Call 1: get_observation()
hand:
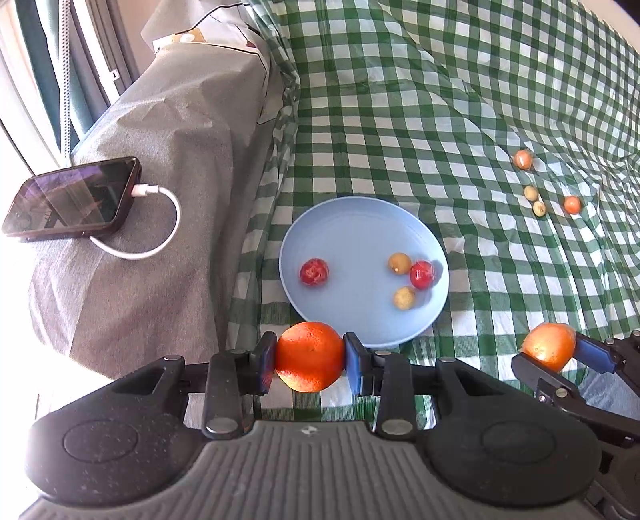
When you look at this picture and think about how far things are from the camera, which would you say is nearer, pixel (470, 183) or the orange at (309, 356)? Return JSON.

{"value": "orange at (309, 356)"}

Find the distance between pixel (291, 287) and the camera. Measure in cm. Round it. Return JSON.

{"value_cm": 32}

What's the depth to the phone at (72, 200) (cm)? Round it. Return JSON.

{"value_cm": 18}

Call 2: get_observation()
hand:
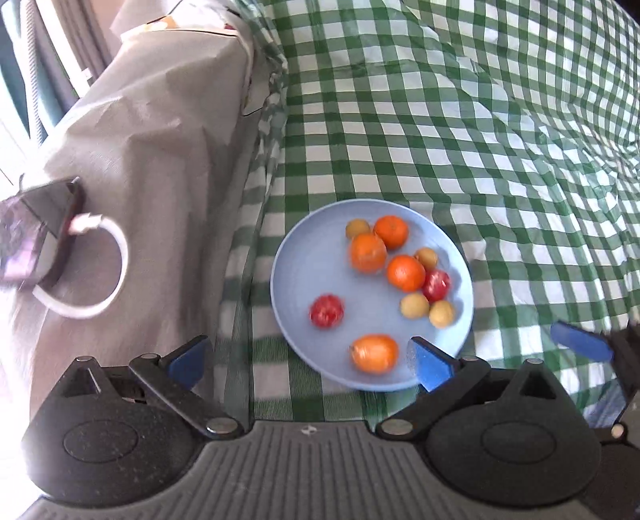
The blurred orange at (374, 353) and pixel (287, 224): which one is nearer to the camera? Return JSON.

{"value": "blurred orange at (374, 353)"}

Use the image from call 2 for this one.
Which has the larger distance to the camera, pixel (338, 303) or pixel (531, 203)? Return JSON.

{"value": "pixel (531, 203)"}

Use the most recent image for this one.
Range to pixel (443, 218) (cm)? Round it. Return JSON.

{"value_cm": 34}

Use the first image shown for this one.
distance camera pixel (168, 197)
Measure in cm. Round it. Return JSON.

{"value_cm": 22}

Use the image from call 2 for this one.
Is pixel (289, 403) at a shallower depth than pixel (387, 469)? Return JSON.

{"value": false}

